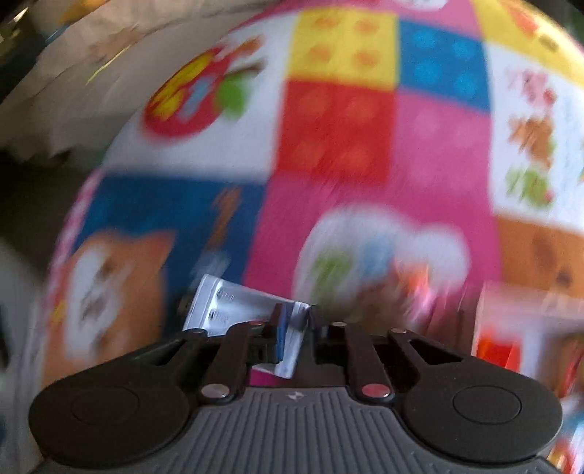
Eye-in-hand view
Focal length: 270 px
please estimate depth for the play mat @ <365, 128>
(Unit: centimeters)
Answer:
21.0 centimeters
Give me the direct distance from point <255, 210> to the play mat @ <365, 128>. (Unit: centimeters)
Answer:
11.6 centimeters
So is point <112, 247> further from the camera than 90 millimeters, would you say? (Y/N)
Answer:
Y
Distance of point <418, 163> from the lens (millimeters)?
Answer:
209 millimeters
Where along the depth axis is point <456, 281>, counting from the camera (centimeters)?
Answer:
17.2 centimeters
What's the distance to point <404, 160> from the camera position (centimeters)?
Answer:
21.0 centimeters
